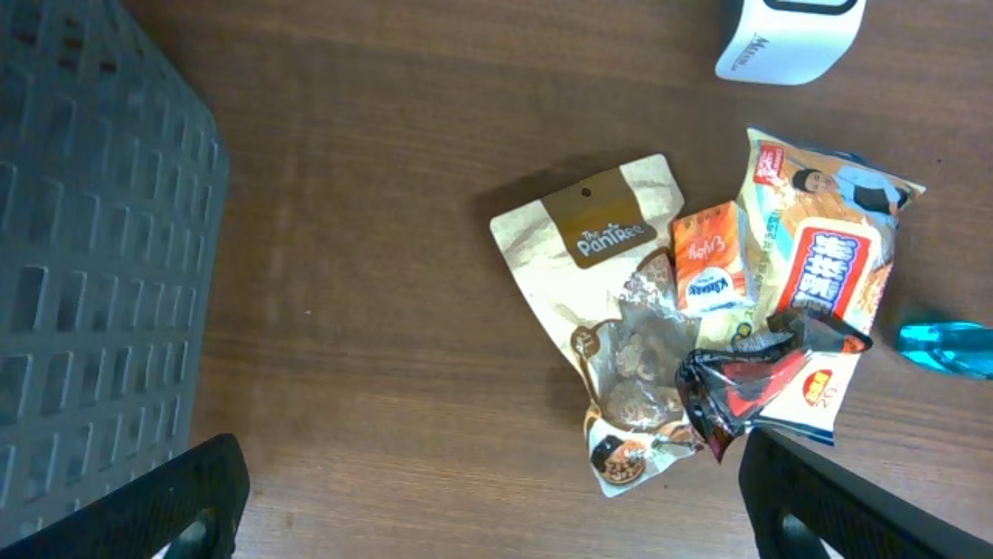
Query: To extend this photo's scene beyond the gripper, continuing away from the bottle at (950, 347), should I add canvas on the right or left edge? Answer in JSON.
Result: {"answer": "left"}
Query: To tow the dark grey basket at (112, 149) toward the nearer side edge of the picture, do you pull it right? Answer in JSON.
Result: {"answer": "no"}
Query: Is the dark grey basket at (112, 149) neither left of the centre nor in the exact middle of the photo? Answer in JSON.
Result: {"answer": "no"}
